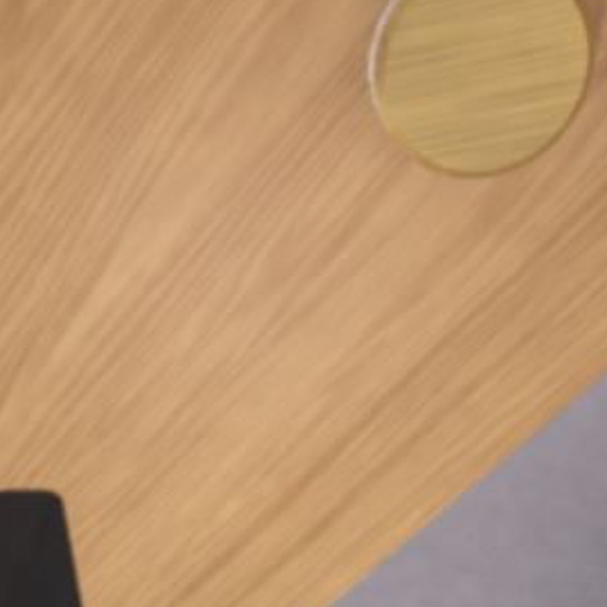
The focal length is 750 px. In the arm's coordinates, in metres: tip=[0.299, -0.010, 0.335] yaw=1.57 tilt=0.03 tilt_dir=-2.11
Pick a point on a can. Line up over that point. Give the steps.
Can: pixel (482, 61)
Going straight down, the gripper lands at: (334, 109)
Offset right in the picture ≈ 0.055 m
Offset up in the picture ≈ 0.022 m
Picture right, in the arm's axes = (cos(yaw), sin(yaw)) = (cos(1.57), sin(1.57)) = (0.001, 1.000)
Picture up, in the arm's axes = (-sin(yaw), cos(yaw)) = (-1.000, 0.001)
Move = offset right × picture right + offset up × picture up = 0.055 × (0.001, 1.000) + 0.022 × (-1.000, 0.001) = (-0.022, 0.055) m
Goal = tip + move = (0.299, -0.010) + (-0.022, 0.055) = (0.277, 0.045) m
Distance to move = √((-0.022)² + 0.055²) = 0.059 m
Lined up before the move (within 0.02 m)? 0.059 ≥ 0.02, so no
